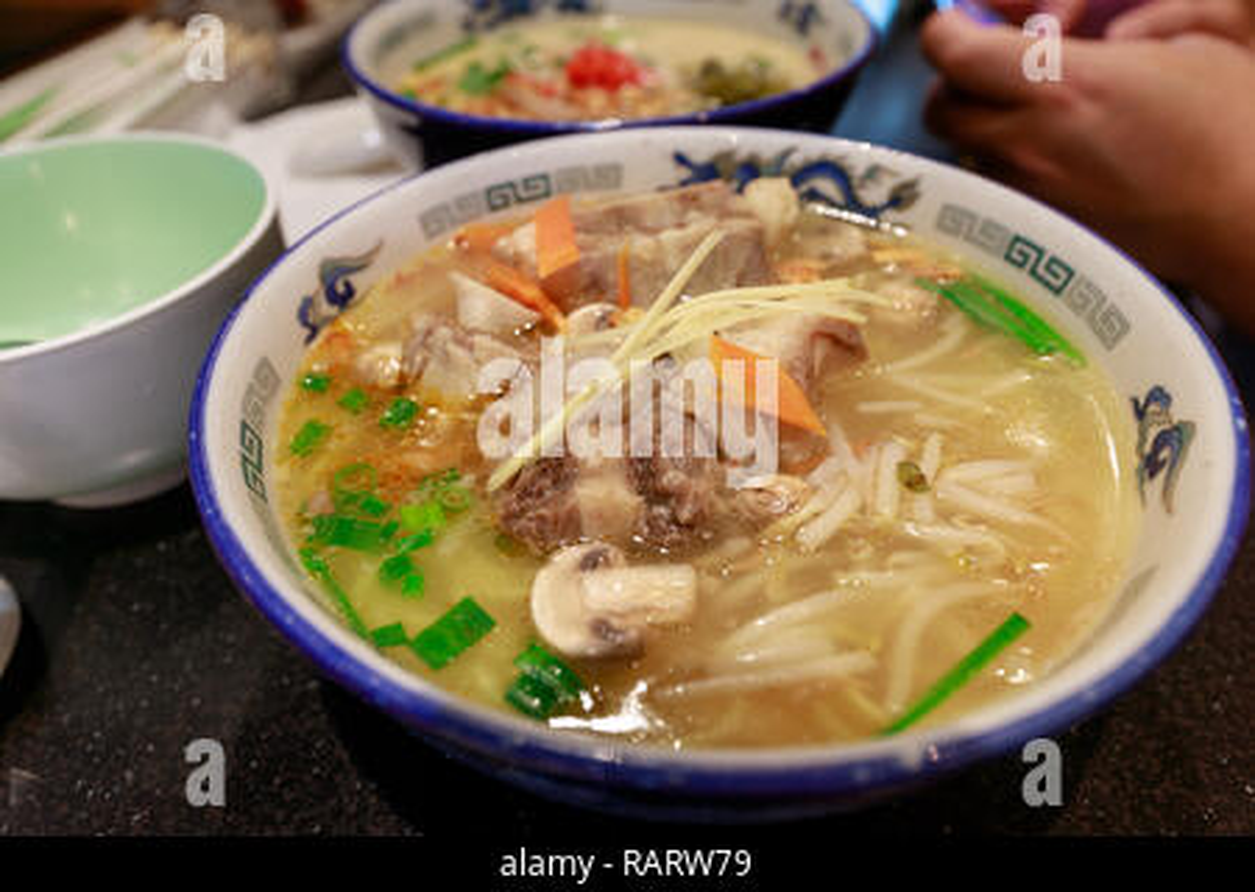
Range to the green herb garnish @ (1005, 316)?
About 26.1 centimetres
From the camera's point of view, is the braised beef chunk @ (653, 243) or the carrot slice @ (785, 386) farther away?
The braised beef chunk
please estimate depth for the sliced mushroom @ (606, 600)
About 19.8 centimetres
